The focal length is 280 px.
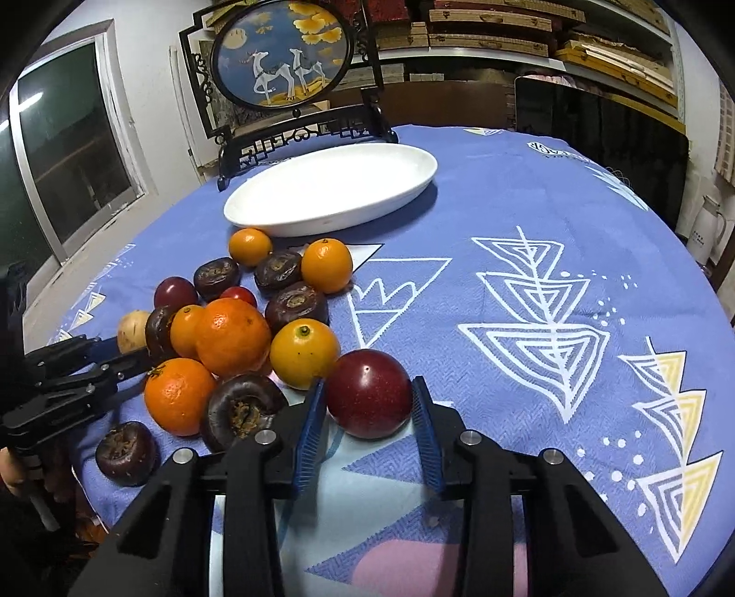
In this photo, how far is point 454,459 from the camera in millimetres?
68

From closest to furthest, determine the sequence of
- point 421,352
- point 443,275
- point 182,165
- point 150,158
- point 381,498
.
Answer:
point 381,498, point 421,352, point 443,275, point 150,158, point 182,165

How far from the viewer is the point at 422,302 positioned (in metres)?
0.181

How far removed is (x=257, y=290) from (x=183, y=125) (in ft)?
5.157

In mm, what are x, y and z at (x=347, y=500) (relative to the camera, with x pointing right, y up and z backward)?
(-9, -71, -90)

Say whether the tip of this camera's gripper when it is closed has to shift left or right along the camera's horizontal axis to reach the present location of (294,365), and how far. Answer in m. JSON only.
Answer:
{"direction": "left", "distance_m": 0.036}

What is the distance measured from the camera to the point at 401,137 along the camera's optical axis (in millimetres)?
565

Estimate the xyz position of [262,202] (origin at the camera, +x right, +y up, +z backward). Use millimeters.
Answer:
(-142, 146, -337)

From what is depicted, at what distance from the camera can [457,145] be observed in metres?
0.457

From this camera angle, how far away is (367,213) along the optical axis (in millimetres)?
229

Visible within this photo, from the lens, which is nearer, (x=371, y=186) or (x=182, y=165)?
(x=371, y=186)

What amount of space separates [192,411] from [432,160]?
0.330 m

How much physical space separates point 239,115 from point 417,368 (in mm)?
1873

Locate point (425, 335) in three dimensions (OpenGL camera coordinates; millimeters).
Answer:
(32, -13, -160)

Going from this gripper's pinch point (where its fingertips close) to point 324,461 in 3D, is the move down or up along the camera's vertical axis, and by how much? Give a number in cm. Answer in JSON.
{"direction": "down", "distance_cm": 2.8}

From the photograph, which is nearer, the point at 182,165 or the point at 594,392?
the point at 594,392

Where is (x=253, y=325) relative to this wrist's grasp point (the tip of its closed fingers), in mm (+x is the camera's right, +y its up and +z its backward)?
(-64, 30, -15)

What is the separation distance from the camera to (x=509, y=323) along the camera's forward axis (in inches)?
6.14

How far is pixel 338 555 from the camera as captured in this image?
7.8 centimetres

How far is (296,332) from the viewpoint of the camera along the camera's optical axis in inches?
5.19

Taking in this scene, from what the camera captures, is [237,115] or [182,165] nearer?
[182,165]

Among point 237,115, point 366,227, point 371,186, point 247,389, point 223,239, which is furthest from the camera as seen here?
point 237,115

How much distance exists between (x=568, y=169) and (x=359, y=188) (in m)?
0.341

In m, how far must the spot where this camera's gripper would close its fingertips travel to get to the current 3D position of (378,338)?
0.041

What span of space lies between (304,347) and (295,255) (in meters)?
0.102

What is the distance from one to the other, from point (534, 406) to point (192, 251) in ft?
1.214

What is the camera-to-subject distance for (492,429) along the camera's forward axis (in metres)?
0.111
